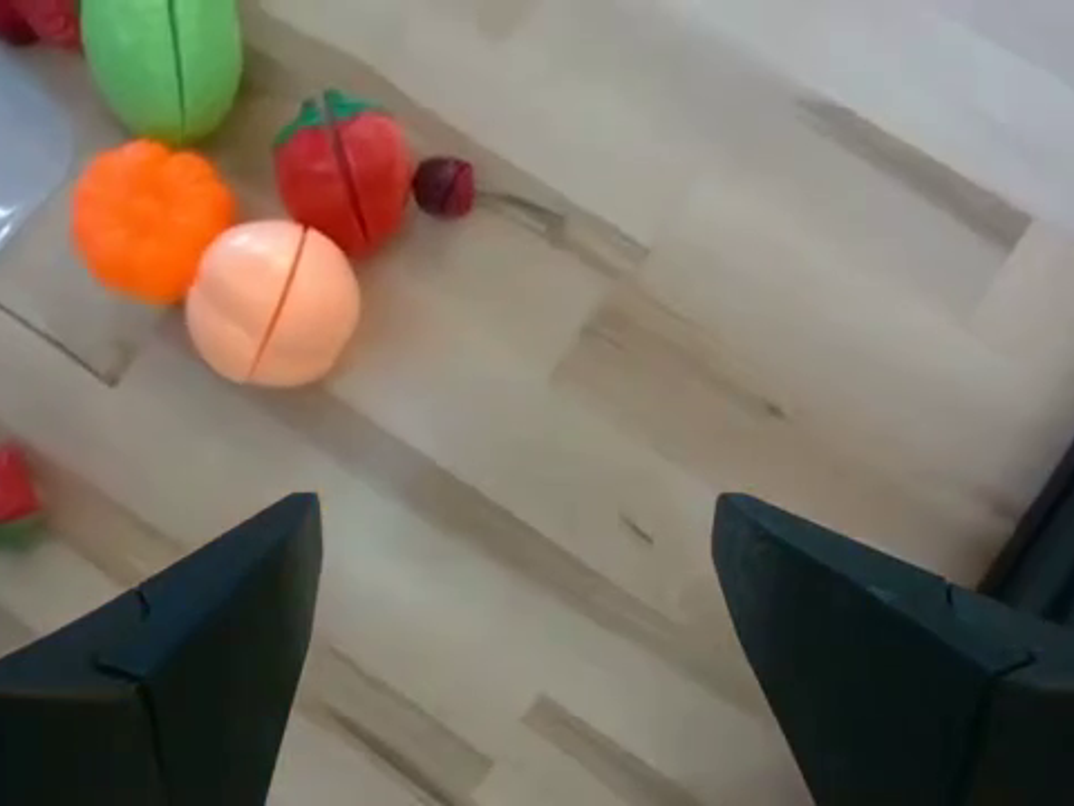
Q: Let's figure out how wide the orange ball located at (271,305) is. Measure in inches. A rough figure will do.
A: roughly 2 in
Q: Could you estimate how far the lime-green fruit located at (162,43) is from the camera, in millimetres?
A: roughly 221 mm
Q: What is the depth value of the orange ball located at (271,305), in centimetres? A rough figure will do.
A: roughly 21 cm
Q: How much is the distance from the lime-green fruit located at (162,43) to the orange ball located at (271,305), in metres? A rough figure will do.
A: roughly 0.09 m
